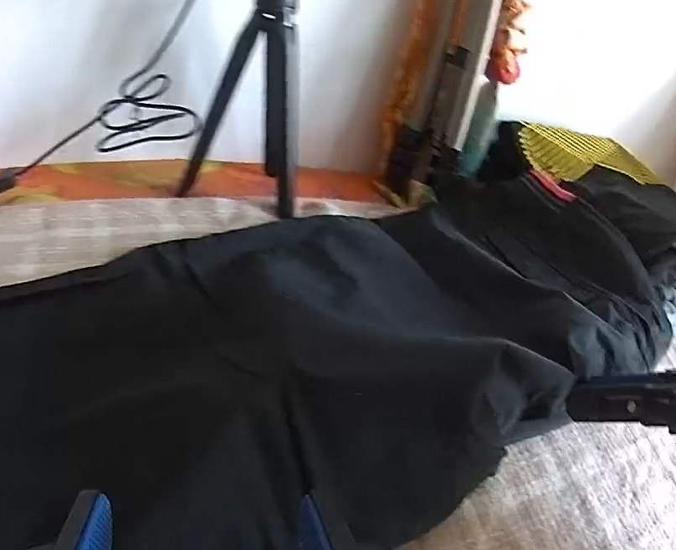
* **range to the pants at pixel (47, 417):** 18.7cm
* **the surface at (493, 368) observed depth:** 24.0cm
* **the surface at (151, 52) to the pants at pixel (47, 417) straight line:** 31.9cm
